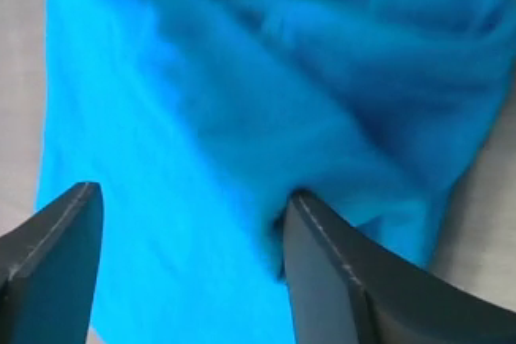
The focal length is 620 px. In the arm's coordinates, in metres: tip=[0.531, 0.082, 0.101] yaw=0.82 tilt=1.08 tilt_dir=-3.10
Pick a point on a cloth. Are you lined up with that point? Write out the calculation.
Cloth: at (330, 54)
Going straight down, the gripper lands at: (247, 185)
Error right in the image ≈ -0.011 m (as if seen from straight overhead; perspective puts the point's pixel right of the landing spot)
Error up in the image ≈ 0.031 m
Image right, in the arm's axes = (cos(yaw), sin(yaw)) = (cos(0.82), sin(0.82)) = (0.682, 0.731)
Image up, in the arm's axes = (-sin(yaw), cos(yaw)) = (-0.731, 0.682)
Move = error right × image right + error up × image up = -0.011 × (0.682, 0.731) + 0.031 × (-0.731, 0.682) = (-0.030, 0.013) m
Goal = tip + move = (0.531, 0.082) + (-0.030, 0.013) = (0.501, 0.095) m
Distance to move = √((-0.030)² + 0.013²) = 0.033 m
Lined up (within 0.02 m)? 0.033 ≥ 0.02, so no
